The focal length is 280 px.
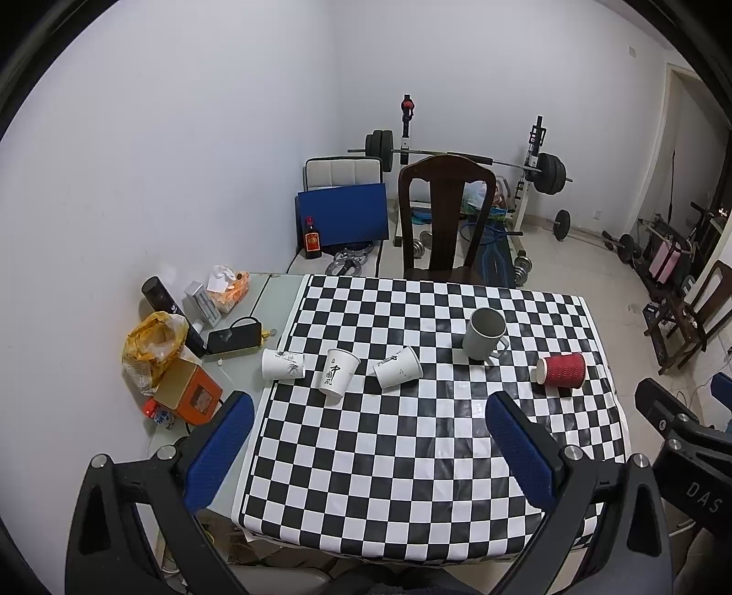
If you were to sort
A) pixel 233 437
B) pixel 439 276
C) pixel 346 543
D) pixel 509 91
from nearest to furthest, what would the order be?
pixel 233 437
pixel 346 543
pixel 439 276
pixel 509 91

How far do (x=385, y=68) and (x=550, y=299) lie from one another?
1942 mm

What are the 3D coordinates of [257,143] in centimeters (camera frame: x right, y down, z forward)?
(-39.7, -59.3, 82.2)

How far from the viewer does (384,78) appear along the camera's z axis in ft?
5.071

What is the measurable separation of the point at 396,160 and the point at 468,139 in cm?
61.6

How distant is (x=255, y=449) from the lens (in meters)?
0.483

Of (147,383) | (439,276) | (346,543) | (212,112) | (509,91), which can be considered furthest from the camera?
(509,91)

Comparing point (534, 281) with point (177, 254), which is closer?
point (177, 254)

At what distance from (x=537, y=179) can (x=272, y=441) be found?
2210 mm

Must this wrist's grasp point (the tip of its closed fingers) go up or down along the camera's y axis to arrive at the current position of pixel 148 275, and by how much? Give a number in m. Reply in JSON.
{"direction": "up", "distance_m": 0.111}

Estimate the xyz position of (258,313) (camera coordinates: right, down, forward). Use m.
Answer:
(-0.297, 0.009, 0.723)

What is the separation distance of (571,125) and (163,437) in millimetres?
2973

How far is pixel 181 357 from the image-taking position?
526mm

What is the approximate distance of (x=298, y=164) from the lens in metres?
1.209

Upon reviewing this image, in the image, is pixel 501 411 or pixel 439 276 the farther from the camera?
pixel 439 276

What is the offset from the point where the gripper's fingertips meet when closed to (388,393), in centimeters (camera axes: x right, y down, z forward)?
(4.1, 13.8, 43.0)

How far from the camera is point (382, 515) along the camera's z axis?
0.397 metres

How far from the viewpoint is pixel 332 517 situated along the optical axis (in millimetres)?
396

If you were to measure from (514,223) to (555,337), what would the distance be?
172.2 centimetres

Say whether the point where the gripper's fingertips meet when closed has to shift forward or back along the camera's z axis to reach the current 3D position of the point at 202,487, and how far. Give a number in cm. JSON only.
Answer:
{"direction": "back", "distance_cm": 6.2}

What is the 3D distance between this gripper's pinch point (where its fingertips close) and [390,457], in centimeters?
41.9

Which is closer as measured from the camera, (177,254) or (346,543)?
(346,543)

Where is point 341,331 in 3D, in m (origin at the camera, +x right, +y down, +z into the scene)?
(-0.065, 0.052, 0.669)

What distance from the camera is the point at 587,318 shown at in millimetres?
652

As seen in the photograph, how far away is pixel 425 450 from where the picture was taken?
477 mm

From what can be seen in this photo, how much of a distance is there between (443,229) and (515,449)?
1152 mm

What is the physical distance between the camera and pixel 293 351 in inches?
24.99
